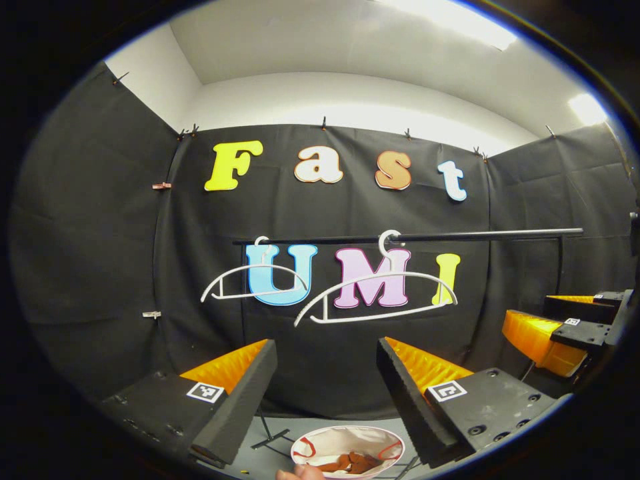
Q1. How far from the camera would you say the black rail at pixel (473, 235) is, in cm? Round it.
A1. ~32 centimeters

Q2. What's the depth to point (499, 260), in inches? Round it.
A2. ~36 inches

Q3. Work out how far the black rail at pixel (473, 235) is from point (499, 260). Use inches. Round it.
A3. ~38 inches

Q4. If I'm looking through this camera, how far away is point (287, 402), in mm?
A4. ~820 millimeters

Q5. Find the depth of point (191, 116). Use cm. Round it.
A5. ~125 centimeters

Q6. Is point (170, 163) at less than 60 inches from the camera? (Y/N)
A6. Y

